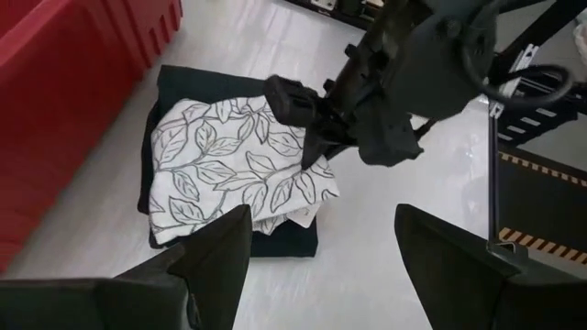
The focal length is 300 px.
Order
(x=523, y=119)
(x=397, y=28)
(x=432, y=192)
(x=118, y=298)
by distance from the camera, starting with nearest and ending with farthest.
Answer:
(x=118, y=298), (x=397, y=28), (x=432, y=192), (x=523, y=119)

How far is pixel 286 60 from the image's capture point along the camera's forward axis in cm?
59.0

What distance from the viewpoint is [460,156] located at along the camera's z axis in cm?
58.4

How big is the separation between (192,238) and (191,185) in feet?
1.055

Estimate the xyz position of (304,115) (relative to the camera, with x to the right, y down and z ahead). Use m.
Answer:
(0.007, -0.046, 0.264)

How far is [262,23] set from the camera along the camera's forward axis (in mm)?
617

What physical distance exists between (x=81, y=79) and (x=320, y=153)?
298 millimetres

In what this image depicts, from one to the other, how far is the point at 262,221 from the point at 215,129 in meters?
0.144

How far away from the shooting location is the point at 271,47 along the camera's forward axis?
59.6cm

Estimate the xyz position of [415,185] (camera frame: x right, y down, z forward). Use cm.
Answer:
(21.6, 3.2, 53.5)

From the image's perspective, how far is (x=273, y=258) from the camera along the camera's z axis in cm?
43.5

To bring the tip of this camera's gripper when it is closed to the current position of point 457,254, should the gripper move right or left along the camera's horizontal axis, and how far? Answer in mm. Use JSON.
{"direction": "right", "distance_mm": 29}

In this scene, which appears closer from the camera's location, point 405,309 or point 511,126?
point 405,309

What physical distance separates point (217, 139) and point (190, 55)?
234mm

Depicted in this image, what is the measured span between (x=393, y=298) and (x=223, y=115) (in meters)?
0.373

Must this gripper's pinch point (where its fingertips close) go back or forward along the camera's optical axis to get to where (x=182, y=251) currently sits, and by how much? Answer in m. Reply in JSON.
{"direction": "back", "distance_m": 0.039}

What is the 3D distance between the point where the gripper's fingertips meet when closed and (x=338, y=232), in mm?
375

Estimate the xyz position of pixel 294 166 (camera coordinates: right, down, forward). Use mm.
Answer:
(-2, -2, 419)

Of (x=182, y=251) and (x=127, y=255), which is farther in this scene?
(x=127, y=255)

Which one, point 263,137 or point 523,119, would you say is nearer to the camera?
point 263,137

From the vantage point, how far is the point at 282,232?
42.5 cm

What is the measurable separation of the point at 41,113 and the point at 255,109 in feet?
0.803

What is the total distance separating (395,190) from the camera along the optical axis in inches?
20.57

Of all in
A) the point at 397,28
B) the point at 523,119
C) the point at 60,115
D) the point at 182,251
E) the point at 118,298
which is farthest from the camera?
the point at 523,119

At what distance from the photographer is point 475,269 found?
0.214 feet

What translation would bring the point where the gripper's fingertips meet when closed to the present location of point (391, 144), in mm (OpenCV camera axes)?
(73, -40, 149)

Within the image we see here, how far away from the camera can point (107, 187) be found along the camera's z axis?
1.398 feet
